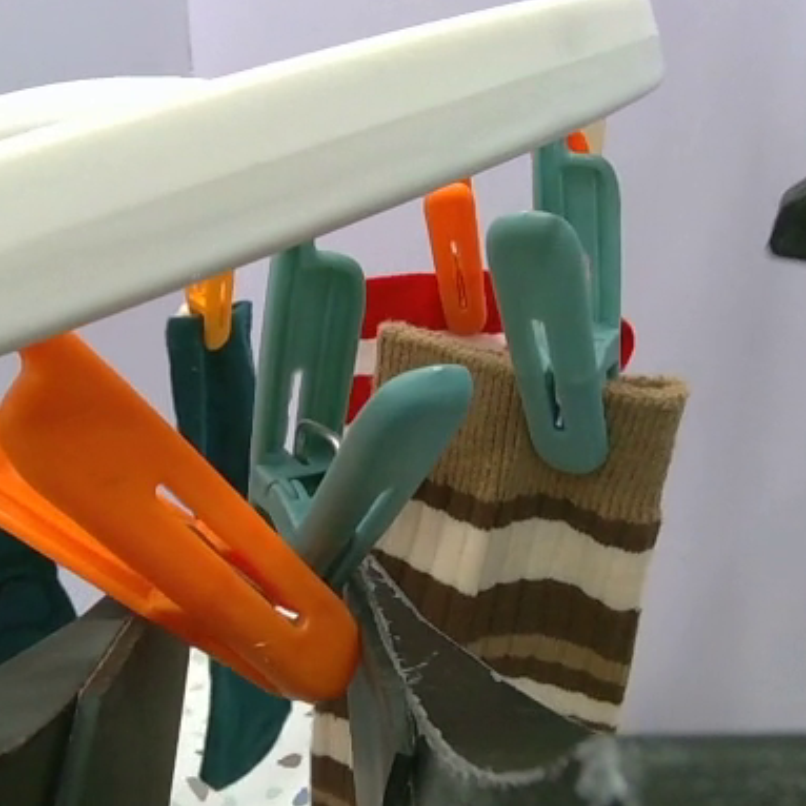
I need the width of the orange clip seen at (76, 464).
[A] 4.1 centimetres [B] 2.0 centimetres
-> [B] 2.0 centimetres
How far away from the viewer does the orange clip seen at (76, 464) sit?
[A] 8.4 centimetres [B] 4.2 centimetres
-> [A] 8.4 centimetres
